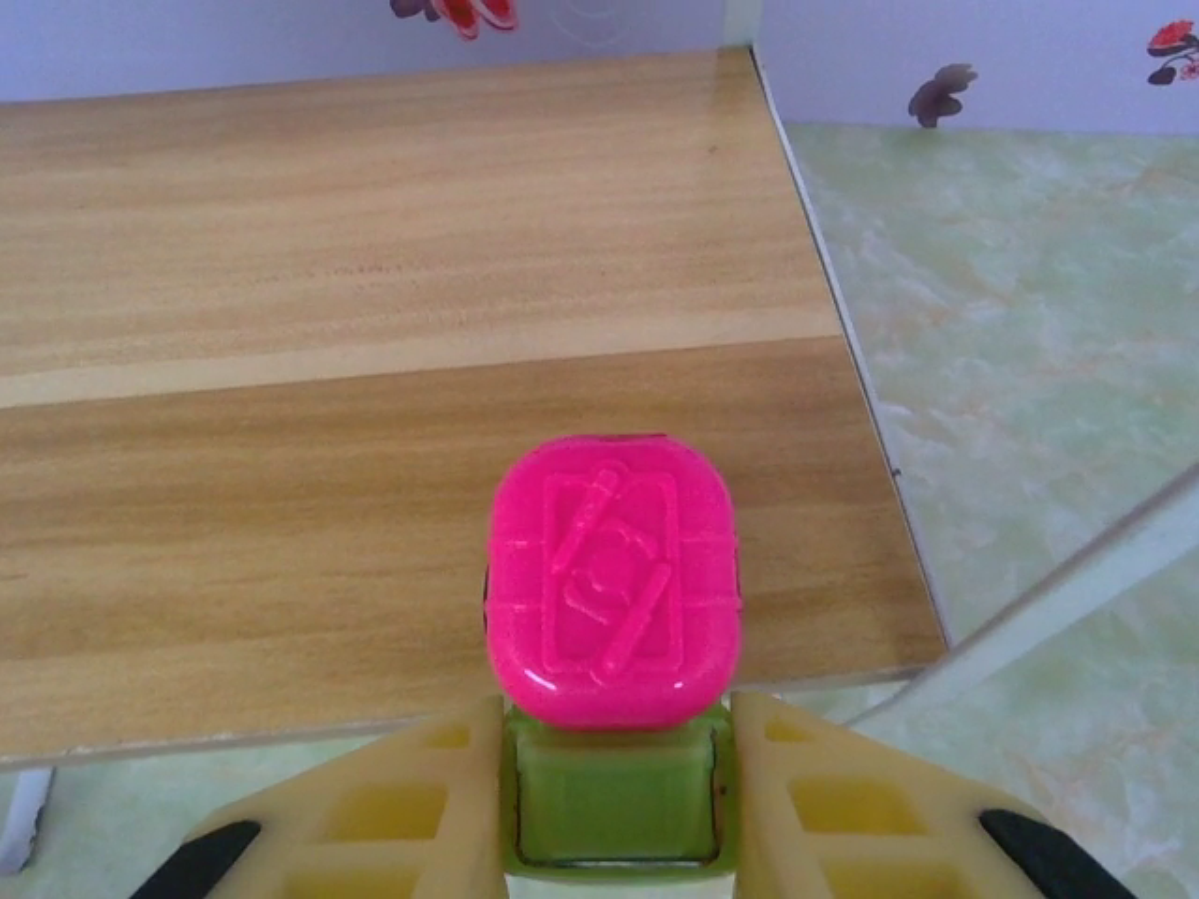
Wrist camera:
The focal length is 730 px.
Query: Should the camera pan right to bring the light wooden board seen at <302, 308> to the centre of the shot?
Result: no
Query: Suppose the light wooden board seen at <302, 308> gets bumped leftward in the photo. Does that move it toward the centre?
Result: no
